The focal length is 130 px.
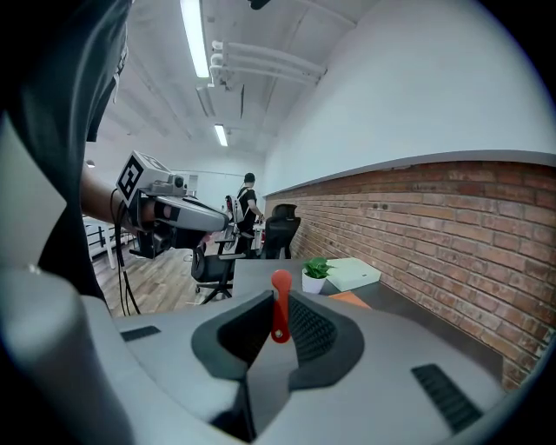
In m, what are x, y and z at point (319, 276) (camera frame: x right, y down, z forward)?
(0.172, 0.220, 0.530)

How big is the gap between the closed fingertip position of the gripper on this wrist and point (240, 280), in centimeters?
58.0

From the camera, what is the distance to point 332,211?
120.0 cm

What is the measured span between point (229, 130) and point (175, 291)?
3.929m

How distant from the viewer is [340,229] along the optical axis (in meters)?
1.064

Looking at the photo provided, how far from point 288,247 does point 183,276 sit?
5.356ft

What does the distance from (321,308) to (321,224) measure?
135.4 cm

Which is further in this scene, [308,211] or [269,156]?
[269,156]

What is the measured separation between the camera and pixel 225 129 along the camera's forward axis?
2910mm

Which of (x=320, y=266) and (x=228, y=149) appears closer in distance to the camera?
(x=320, y=266)

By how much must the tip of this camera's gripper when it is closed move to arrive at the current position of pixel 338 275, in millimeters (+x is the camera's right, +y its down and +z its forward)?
(313, 207, 514)

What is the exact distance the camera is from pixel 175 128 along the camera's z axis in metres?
2.841

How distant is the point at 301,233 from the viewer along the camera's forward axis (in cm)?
180.7

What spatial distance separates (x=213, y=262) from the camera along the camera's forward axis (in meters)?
1.176

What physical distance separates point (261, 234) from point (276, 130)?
9.216 feet

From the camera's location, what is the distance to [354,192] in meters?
0.928

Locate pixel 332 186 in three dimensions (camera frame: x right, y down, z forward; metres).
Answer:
(0.523, -0.386, 1.210)

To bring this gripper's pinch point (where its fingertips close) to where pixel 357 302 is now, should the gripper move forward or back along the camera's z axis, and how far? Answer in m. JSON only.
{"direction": "forward", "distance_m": 0.279}

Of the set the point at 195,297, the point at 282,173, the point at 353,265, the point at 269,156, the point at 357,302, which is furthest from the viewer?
the point at 269,156

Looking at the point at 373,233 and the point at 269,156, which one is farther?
the point at 269,156

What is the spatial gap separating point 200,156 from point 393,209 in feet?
17.426

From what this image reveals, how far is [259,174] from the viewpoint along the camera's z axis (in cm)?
457.7

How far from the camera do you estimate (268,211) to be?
392.5 centimetres

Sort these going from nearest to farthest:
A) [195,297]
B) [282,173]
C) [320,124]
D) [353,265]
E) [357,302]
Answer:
[357,302]
[353,265]
[320,124]
[195,297]
[282,173]

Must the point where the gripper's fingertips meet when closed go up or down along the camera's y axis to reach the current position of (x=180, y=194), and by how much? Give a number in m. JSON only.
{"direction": "up", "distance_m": 0.110}

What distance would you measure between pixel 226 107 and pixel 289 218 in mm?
2842

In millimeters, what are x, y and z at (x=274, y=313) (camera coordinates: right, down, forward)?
(-4, 78, 103)
